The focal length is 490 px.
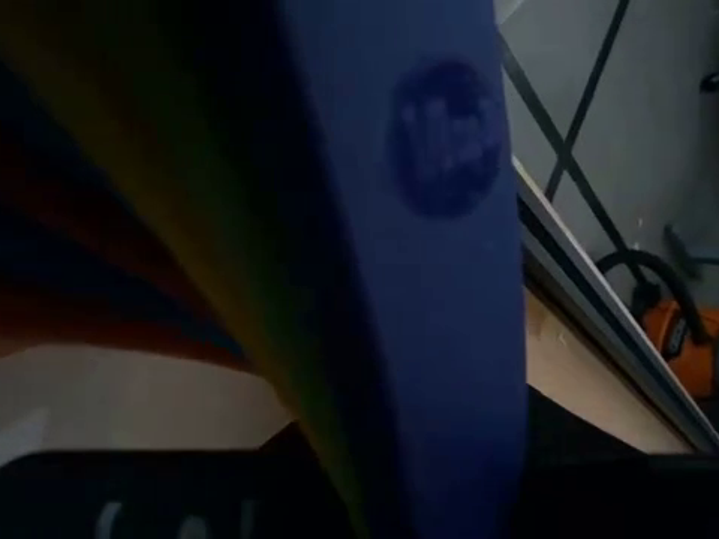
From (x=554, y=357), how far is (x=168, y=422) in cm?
19.4

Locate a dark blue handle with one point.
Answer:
[433,225]

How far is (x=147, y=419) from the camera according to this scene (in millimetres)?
114

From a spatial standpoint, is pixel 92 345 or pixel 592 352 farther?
pixel 592 352

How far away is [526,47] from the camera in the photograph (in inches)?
68.38

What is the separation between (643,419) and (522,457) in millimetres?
359

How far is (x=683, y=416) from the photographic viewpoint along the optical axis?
384 mm

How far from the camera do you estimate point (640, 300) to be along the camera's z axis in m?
2.677

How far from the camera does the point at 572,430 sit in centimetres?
6.2

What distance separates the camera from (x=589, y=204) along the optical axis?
2.196m

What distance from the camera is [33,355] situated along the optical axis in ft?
0.323

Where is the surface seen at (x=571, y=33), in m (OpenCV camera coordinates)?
(0.861, -0.958, 1.934)

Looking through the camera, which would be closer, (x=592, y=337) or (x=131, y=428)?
(x=131, y=428)

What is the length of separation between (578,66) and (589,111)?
0.648ft

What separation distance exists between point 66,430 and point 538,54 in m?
2.017

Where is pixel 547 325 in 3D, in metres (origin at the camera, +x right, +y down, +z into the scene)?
(0.092, 0.028, 0.234)

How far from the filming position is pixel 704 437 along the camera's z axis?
0.437 m

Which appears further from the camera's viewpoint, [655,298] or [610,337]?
[655,298]
